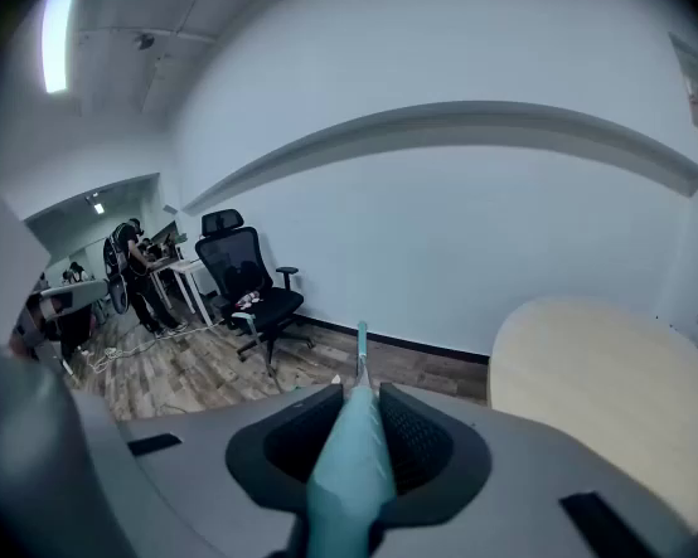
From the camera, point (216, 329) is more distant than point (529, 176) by 1.39 m.
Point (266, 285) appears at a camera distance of 1.67 m.
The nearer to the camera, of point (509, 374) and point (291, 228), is point (509, 374).
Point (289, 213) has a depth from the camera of 1.45 m.
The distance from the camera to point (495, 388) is 0.26 m.
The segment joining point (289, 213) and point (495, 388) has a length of 1.58 m.
